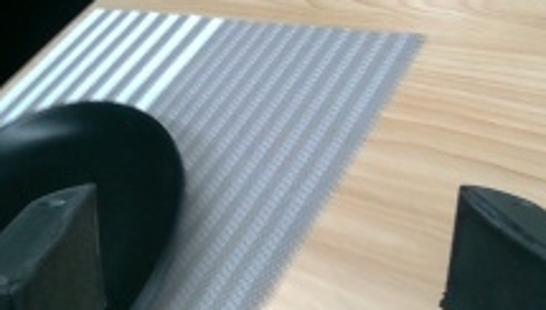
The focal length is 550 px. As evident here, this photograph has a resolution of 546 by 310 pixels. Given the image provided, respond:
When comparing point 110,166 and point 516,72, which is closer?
point 516,72

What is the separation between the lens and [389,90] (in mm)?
311

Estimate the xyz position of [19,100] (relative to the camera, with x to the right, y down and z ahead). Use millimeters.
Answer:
(-200, -43, 423)

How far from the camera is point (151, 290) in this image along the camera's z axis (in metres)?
0.23

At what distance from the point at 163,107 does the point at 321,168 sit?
128 mm

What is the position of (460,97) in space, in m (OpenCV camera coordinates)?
(0.095, -0.029, 0.292)

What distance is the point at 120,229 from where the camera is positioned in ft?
0.94

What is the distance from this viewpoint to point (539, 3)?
32.4 cm

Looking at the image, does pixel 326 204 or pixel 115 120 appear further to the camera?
pixel 115 120

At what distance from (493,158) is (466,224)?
0.18m

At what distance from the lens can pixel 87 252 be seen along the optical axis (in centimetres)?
8.8

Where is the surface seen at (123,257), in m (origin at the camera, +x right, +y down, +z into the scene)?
(-0.076, 0.052, 0.273)

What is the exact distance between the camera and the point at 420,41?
0.33 meters

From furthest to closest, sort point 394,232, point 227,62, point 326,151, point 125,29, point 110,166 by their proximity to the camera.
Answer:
point 125,29, point 227,62, point 110,166, point 326,151, point 394,232

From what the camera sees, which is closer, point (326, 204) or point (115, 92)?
point (326, 204)

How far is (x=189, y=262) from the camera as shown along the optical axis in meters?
0.27

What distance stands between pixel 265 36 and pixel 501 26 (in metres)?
0.14

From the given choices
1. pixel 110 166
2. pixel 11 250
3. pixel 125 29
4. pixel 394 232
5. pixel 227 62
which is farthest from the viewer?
pixel 125 29

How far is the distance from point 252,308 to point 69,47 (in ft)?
1.02

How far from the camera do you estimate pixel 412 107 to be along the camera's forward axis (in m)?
0.30

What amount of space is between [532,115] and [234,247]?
0.506 feet

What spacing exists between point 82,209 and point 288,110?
24.1 cm

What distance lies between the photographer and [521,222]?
86mm
